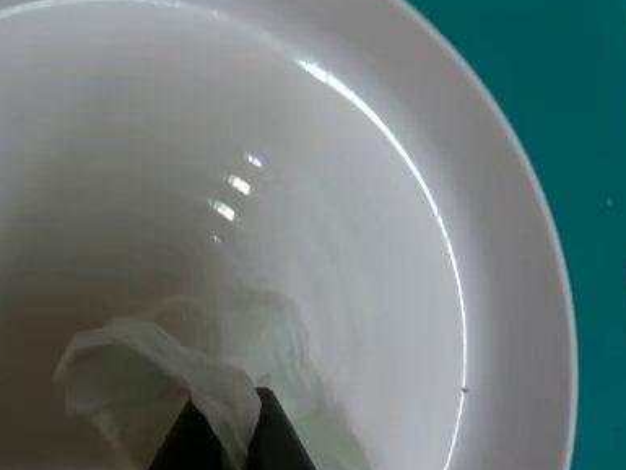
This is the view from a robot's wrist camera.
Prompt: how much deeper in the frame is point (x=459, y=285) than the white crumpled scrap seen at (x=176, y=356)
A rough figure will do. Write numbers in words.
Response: twenty-two millimetres

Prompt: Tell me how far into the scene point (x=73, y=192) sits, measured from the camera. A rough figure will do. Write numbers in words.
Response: one hundred nine millimetres

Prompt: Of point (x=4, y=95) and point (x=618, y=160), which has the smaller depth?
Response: point (x=4, y=95)

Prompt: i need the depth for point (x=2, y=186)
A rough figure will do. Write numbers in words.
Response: one hundred six millimetres

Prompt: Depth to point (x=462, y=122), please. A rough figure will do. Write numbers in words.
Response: one hundred twenty-two millimetres

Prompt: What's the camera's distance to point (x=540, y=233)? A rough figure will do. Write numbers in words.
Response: one hundred twenty-two millimetres

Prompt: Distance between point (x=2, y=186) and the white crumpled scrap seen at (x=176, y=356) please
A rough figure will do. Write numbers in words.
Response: fifty-three millimetres

